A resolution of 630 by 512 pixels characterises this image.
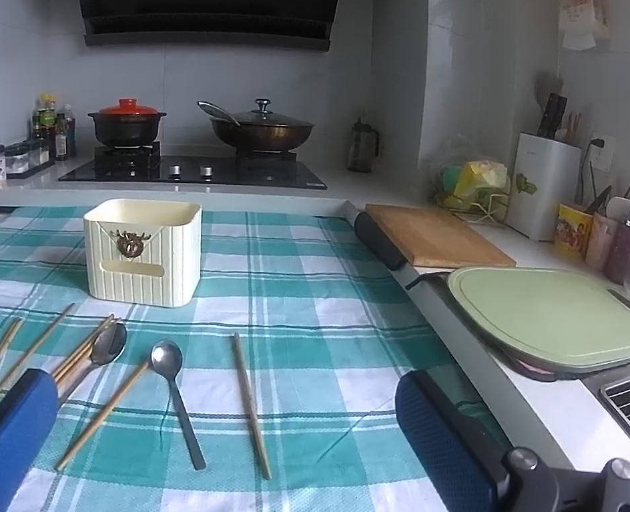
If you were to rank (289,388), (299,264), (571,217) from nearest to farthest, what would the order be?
1. (289,388)
2. (299,264)
3. (571,217)

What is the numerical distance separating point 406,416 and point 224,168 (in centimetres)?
121.5

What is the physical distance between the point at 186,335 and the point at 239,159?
80.4cm

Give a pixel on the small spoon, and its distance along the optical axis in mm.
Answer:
[175, 398], 395 mm

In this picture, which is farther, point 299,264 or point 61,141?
point 61,141

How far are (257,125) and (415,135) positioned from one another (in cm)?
46.0

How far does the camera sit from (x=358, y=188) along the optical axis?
1198mm

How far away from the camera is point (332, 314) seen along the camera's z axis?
61.3 centimetres

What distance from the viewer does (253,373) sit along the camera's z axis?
0.460 metres

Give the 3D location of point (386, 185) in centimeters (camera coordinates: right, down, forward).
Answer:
(23.0, -21.8, 127.9)

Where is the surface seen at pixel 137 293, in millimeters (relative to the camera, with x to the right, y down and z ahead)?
(-254, 56, 553)

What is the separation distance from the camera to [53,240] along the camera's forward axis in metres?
0.725

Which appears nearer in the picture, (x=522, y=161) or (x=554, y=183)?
(x=554, y=183)

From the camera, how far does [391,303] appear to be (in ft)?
2.189

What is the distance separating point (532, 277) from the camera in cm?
64.9

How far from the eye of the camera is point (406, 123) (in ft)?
3.961

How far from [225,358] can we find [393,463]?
9.30 inches

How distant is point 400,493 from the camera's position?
320 millimetres
